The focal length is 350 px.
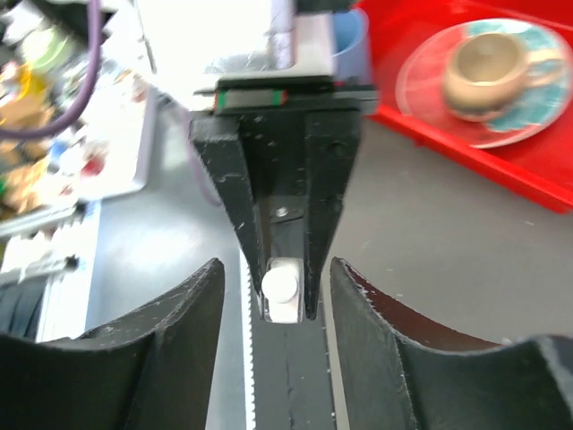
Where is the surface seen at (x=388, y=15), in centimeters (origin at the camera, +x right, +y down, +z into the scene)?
(18.2, -36.2, 62.3)

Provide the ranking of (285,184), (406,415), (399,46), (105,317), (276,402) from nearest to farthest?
(406,415)
(285,184)
(276,402)
(399,46)
(105,317)

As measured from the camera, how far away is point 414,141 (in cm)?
52.6

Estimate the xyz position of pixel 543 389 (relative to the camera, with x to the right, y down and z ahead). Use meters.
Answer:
(0.024, 0.016, 0.032)

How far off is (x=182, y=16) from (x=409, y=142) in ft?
1.656

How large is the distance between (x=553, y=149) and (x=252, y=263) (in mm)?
478

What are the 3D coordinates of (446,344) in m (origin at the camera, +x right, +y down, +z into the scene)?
(0.030, 0.024, 0.065)

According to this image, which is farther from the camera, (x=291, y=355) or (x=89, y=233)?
(x=89, y=233)

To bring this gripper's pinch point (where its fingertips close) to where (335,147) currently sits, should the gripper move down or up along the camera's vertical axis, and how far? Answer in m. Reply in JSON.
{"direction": "up", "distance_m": 0.048}

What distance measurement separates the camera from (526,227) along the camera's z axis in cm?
44.5

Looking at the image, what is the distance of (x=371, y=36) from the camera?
0.622 m

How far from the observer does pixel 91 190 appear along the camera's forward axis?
739 millimetres

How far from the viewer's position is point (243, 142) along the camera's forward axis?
16.3 cm

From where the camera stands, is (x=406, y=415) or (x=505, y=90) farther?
(x=505, y=90)

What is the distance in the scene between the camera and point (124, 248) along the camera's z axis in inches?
27.08

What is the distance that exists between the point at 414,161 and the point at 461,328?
0.794ft

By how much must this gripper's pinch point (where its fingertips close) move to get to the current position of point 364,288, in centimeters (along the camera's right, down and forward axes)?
(2.8, 0.2, -4.2)

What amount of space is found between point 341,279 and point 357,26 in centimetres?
49.0

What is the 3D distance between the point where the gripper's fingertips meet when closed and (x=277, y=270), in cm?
2.8

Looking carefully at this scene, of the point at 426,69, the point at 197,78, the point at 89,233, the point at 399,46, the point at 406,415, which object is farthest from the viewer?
the point at 89,233

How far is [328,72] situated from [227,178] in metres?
0.062

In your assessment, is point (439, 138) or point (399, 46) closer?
point (439, 138)

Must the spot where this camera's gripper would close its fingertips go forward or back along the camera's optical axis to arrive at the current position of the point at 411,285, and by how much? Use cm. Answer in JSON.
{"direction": "forward", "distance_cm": 32.5}

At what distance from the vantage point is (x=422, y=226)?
493 mm

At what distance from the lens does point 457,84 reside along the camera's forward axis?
43.8 centimetres

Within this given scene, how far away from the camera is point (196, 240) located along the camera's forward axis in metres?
0.630

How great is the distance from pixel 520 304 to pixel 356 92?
1.333 feet
